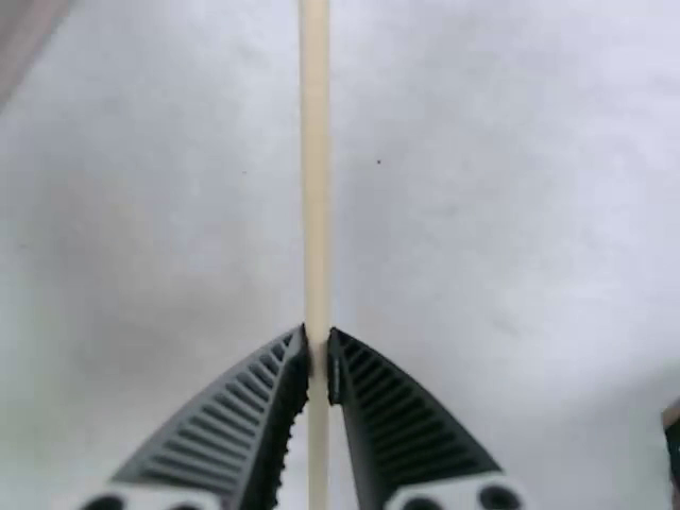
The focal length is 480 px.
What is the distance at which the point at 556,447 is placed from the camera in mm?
204

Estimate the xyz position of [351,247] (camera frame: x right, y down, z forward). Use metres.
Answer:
(0.004, -0.003, 0.176)

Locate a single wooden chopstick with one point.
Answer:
[316,159]

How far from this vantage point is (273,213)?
0.564 feet

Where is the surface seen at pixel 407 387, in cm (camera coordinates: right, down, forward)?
(1.5, 2.9, 10.5)

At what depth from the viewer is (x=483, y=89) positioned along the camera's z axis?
15.3 centimetres

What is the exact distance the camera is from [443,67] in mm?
151

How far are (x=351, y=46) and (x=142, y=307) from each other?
0.406 feet

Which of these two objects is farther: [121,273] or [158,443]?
[121,273]

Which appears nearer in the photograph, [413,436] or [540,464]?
[413,436]

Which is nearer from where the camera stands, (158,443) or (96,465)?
(158,443)

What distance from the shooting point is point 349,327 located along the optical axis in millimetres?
188

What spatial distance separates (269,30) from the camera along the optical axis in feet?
0.49

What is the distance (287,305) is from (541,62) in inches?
4.74

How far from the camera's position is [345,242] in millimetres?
175

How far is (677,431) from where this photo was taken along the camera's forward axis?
0.631ft

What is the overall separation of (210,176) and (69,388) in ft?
0.38

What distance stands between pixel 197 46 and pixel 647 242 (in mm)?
166
